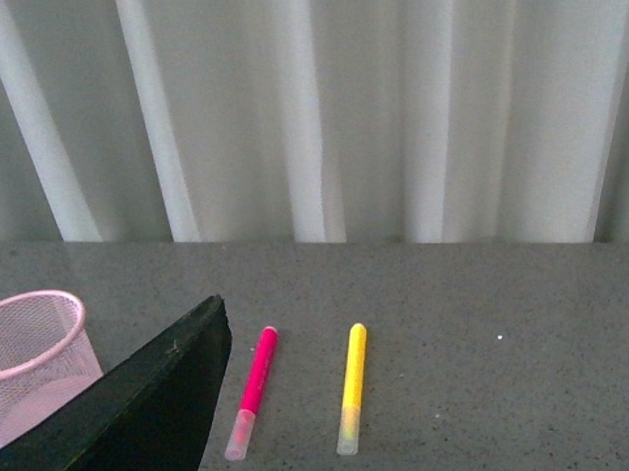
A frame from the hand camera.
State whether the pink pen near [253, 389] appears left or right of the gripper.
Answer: Left, I think.
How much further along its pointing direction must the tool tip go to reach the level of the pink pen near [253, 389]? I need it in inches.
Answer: That'd be 8.7 inches.
